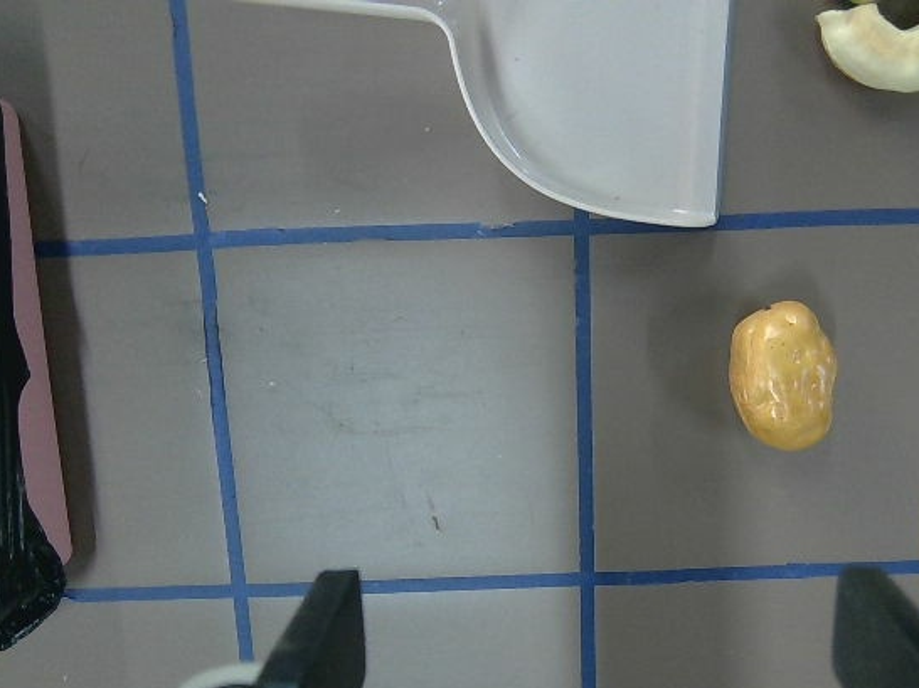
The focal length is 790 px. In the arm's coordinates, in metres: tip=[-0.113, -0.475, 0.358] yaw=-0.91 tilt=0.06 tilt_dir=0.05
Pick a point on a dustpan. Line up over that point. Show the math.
Dustpan: pixel (593, 96)
Going straight down, the gripper lands at: (555, 372)
Offset right in the picture ~ 0.025 m
Offset up in the picture ~ 0.169 m
Picture right, in the arm's axes = (cos(yaw), sin(yaw)) = (cos(-0.91), sin(-0.91)) = (0.614, -0.790)
Picture up, in the arm's axes = (-sin(yaw), cos(yaw)) = (0.790, 0.614)
Move = offset right * picture right + offset up * picture up = 0.025 * (0.614, -0.790) + 0.169 * (0.790, 0.614) = (0.149, 0.084) m
Target = tip + move = (-0.113, -0.475) + (0.149, 0.084) = (0.036, -0.391) m
Distance to move = sqrt(0.149**2 + 0.084**2) = 0.171 m
Already lined up (within 0.02 m)? 0.171 >= 0.02, so no
